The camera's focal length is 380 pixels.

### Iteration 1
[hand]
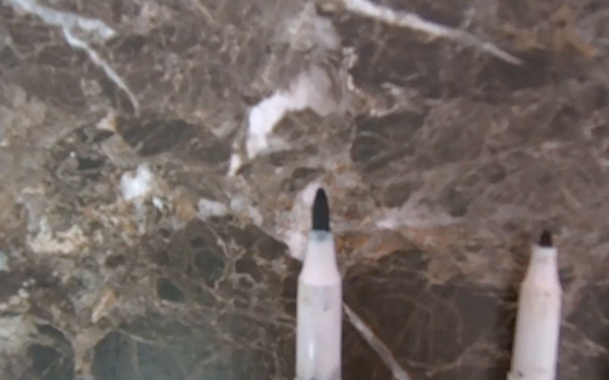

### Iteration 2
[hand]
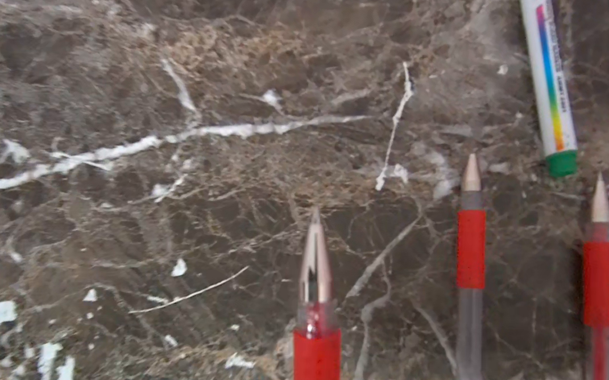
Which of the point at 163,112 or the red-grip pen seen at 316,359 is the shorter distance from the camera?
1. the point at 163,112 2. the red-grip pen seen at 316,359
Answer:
2
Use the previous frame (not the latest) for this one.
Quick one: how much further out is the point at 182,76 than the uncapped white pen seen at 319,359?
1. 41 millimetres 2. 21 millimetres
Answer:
2
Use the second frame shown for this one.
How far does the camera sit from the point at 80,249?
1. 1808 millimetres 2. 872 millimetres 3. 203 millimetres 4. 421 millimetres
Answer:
3
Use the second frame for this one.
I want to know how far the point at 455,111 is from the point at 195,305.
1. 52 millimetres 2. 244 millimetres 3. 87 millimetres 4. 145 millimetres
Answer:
4
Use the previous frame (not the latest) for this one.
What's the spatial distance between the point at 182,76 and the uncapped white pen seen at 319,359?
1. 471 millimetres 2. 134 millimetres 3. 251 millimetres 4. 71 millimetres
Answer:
4
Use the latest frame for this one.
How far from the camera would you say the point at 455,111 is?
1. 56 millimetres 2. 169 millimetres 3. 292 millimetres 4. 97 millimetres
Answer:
2
